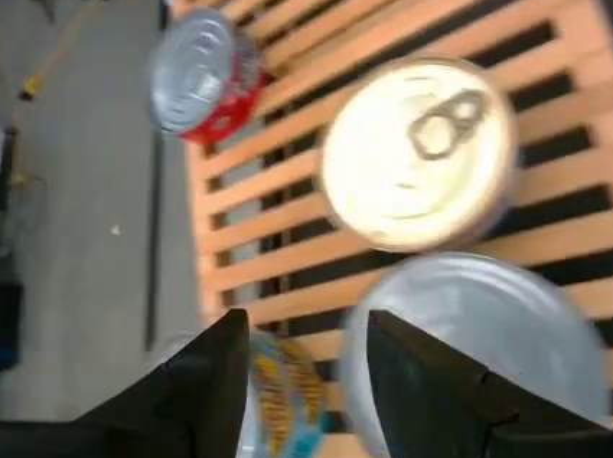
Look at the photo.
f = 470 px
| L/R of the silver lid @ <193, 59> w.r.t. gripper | left |
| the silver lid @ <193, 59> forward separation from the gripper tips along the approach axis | 22.9 cm |
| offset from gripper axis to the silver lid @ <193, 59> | 6.0 cm to the left, 6.6 cm up |
